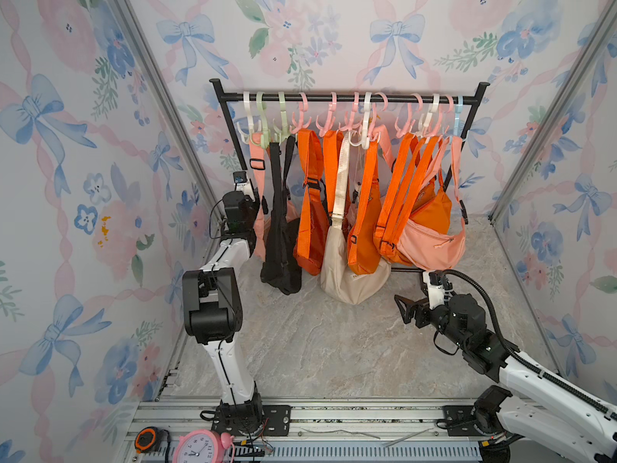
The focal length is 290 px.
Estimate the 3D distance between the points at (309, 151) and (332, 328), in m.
0.544
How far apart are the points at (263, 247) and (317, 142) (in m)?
0.360
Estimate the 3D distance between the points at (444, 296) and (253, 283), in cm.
65.8
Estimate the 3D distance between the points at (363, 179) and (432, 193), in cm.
28.8
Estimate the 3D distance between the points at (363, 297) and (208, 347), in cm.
53.6
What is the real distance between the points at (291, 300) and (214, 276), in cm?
47.0
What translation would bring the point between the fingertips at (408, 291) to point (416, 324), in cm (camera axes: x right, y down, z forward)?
0.1, 6.9, -8.0
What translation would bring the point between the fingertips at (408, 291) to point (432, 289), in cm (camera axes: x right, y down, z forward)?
3.2, -2.2, -10.7
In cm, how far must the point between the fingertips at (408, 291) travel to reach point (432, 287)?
11.7
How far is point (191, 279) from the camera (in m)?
0.540
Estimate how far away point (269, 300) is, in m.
0.989
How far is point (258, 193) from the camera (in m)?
0.826
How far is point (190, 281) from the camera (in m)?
0.539
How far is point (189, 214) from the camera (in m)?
1.055
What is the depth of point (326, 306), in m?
0.976
